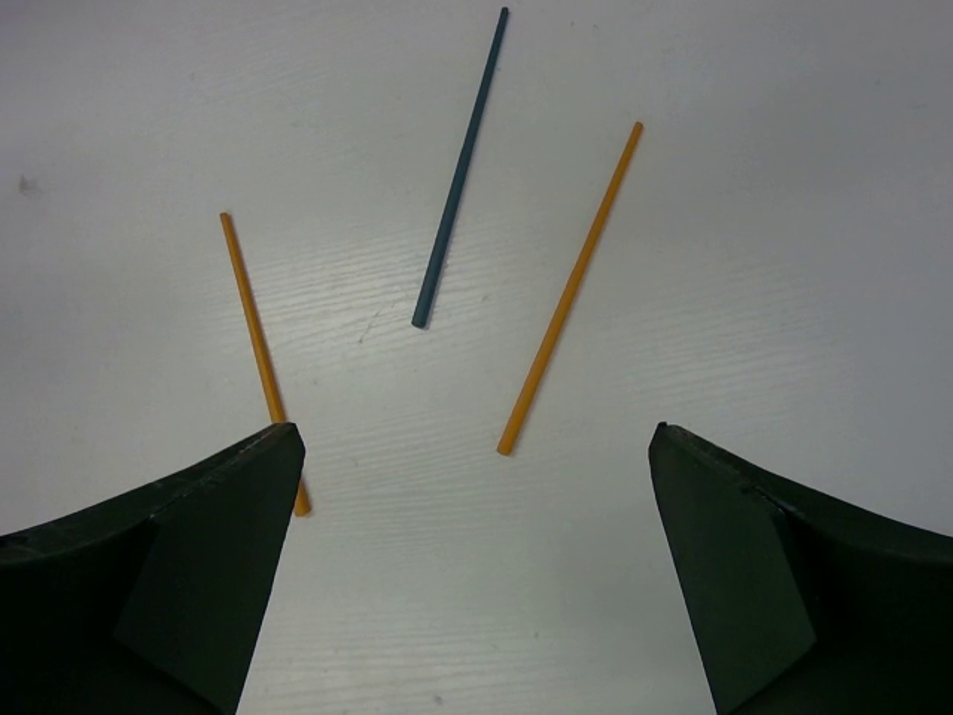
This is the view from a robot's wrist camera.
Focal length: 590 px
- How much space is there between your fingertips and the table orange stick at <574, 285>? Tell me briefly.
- Something like 17 cm.
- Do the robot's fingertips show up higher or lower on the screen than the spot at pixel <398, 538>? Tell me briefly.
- In the photo, the robot's fingertips appear higher than the spot at pixel <398, 538>.
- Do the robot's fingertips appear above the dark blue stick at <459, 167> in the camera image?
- No.
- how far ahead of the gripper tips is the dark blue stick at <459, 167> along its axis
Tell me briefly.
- 21 cm ahead.
